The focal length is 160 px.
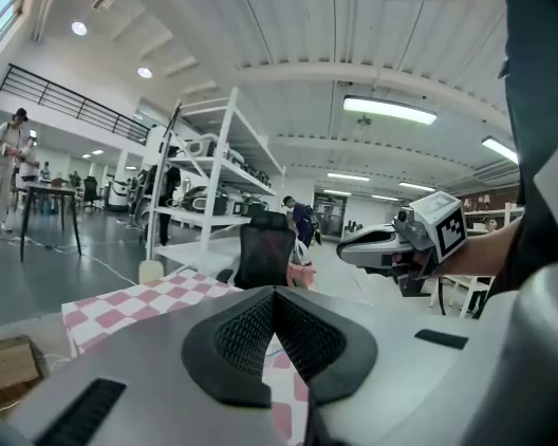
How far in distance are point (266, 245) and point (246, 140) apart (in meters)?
1.092

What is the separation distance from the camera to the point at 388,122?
2.050 m

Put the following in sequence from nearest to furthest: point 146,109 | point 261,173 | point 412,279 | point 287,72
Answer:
point 412,279 → point 287,72 → point 261,173 → point 146,109

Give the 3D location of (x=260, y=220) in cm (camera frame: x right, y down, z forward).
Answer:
(-17.5, -2.4, 150.7)

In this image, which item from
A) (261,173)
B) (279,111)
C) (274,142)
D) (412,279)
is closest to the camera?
(412,279)

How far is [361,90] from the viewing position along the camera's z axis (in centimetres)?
154.6

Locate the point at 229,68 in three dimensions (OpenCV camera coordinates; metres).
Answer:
(-0.570, -1.820, 1.335)

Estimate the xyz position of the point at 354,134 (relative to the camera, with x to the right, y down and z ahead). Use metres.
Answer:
(1.501, -1.699, 2.691)

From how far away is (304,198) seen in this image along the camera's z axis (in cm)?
493.0

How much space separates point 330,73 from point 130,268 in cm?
303.9

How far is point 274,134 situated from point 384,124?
7.298 feet

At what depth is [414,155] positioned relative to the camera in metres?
2.745

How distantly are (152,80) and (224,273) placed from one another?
24.749ft

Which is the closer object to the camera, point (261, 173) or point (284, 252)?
point (284, 252)

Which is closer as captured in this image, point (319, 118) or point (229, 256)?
point (229, 256)

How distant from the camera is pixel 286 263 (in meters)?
1.451

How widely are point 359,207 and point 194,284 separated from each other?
210.76 inches

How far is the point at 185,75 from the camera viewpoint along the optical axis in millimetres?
3729

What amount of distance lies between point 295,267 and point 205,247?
3.388 feet

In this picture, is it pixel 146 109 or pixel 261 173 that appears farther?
pixel 146 109

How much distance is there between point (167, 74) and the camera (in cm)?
360.3

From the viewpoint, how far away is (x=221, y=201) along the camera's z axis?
1.351 metres

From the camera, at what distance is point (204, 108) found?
40.01 inches
